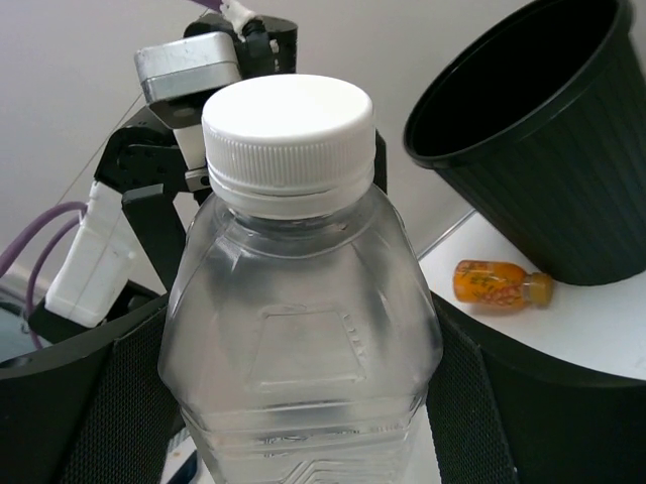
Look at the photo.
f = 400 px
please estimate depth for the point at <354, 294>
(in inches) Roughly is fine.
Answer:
Close to 4 inches.
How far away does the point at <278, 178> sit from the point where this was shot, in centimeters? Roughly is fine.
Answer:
It's 8 centimeters away.
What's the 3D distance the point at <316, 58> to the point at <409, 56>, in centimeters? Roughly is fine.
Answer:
My estimate is 16 centimeters.
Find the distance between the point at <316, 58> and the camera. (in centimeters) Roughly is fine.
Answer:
About 65 centimeters from the camera.
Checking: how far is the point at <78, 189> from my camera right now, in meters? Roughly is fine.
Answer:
That's 0.68 meters.
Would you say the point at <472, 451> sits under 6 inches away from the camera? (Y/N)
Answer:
Y
